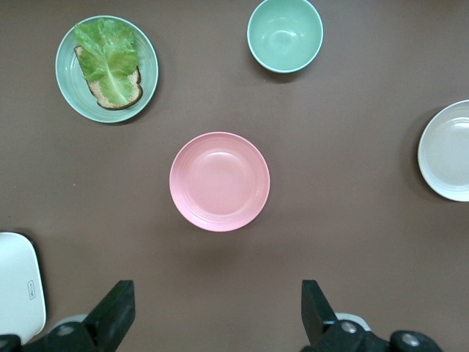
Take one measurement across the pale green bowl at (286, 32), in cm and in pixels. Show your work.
Physical size ≈ 13.5 cm
Opposite edges: (247, 36), (322, 36)
Apparent size = 322 - 247 = 75 px
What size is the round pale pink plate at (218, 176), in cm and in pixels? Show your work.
Physical size ≈ 19.7 cm
Opposite edges: (219, 132), (219, 231)
Apparent size = 231 - 132 = 99 px
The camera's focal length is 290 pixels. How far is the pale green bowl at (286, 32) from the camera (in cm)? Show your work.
Distance = focal length × physical size / apparent size = 290 × 13.5 / 75 = 52.2 cm
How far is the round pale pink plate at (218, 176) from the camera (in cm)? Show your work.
Distance = focal length × physical size / apparent size = 290 × 19.7 / 99 = 57.7 cm
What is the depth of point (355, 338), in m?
0.098
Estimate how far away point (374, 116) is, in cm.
56.2
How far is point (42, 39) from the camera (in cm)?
56.1
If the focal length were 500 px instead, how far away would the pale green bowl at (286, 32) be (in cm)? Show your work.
Distance = focal length × physical size / apparent size = 500 × 13.5 / 75 = 90.0 cm
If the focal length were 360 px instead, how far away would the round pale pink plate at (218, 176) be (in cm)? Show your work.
Distance = focal length × physical size / apparent size = 360 × 19.7 / 99 = 71.6 cm
